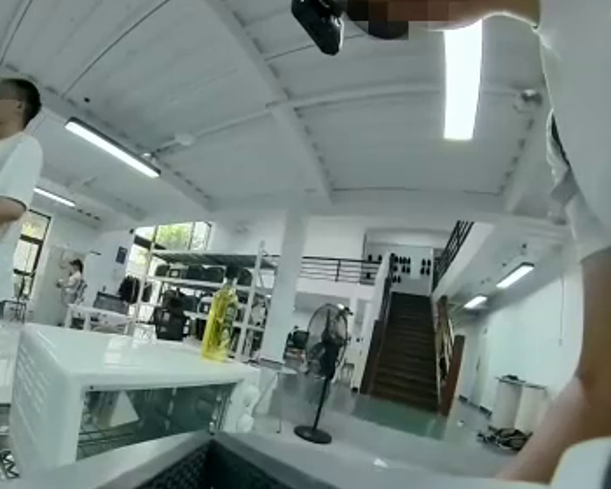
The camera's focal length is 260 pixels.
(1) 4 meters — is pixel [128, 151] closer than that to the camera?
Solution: yes
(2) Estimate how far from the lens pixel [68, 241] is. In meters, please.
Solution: Close to 3.857 meters.
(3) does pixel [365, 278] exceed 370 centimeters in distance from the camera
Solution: yes
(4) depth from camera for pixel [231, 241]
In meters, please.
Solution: Looks like 5.886 meters.
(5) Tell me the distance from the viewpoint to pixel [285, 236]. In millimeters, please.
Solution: 3610 millimeters or so.
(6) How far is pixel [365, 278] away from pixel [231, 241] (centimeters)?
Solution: approx 370.6 centimeters
